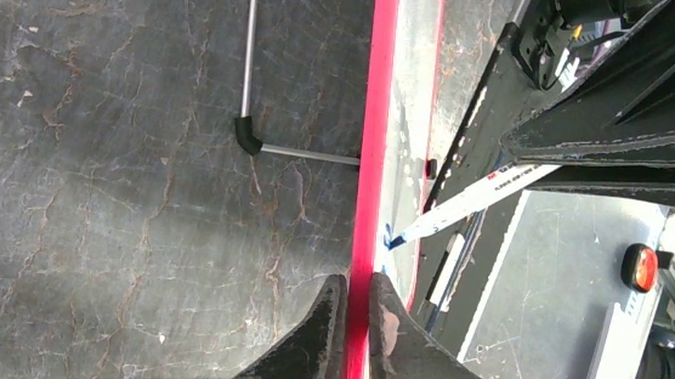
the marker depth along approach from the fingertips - 53 mm.
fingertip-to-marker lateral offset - Right by 56 mm.
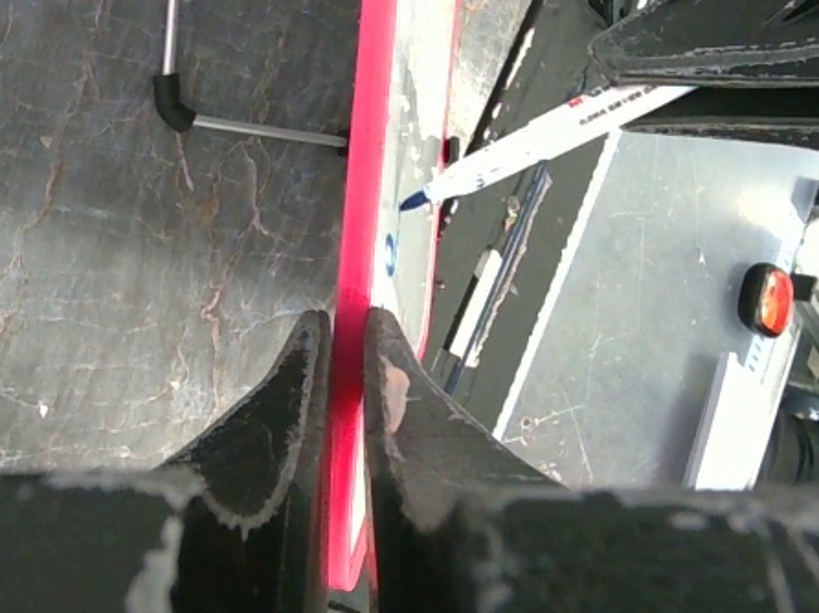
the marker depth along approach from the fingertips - 53 mm.
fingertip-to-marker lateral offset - Right by 56 mm.
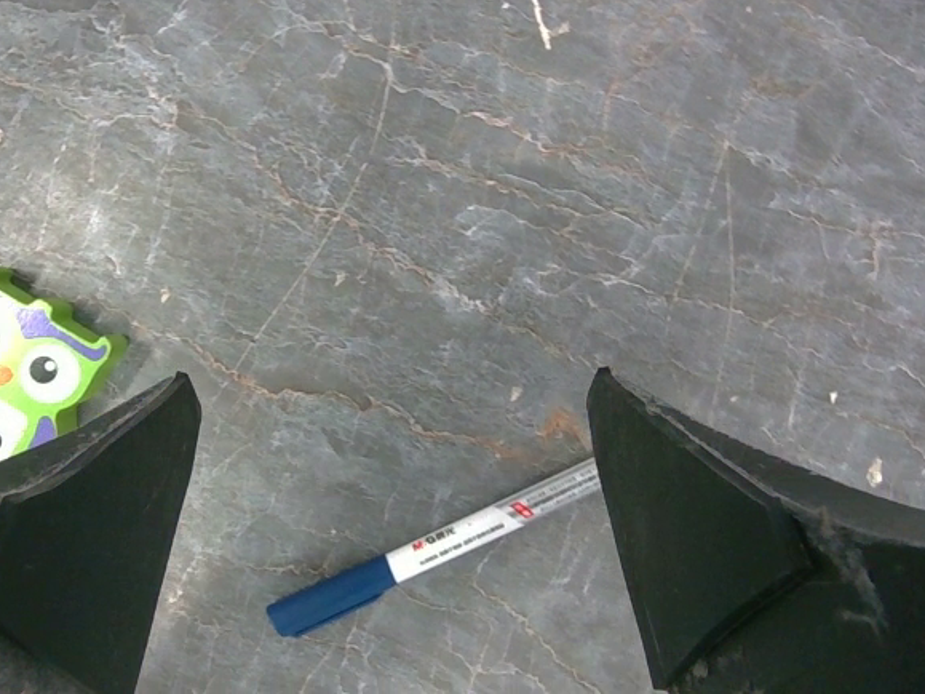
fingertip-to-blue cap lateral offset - Left by 18 mm.
